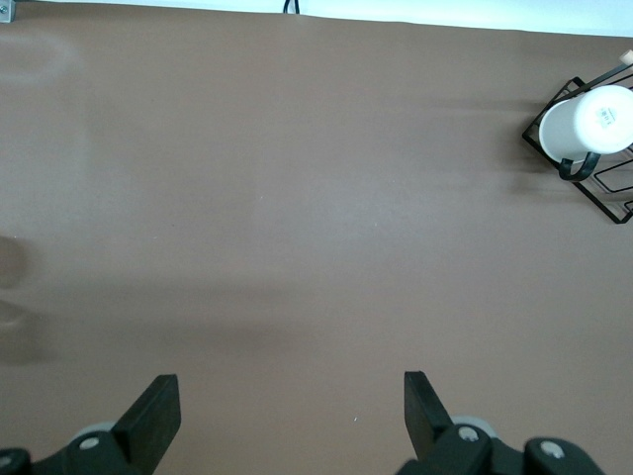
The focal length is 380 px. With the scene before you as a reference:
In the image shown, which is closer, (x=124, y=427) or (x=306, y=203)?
(x=124, y=427)

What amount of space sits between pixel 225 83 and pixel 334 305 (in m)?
0.403

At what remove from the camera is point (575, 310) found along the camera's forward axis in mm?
633

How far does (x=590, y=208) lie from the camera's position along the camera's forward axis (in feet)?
2.072

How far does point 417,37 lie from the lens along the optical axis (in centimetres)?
62.5

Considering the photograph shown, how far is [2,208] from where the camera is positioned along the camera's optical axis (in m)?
0.616

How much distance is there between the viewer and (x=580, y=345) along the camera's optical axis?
63.4 cm

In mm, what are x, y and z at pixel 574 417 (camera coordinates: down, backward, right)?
(298, -635, 428)

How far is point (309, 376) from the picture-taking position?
62.7 centimetres

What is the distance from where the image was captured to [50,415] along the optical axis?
0.621 meters

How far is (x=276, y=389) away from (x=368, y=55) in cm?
56.7

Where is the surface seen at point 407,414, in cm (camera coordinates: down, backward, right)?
(6.7, -14.5, 3.4)

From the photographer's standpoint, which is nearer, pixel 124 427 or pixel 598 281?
pixel 124 427

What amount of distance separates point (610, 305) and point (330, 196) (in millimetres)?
503

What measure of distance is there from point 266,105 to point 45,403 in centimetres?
60.7

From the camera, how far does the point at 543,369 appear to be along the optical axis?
2.078ft

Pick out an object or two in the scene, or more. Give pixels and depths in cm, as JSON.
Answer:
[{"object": "white cup", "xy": [588, 123], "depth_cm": 47.8}]
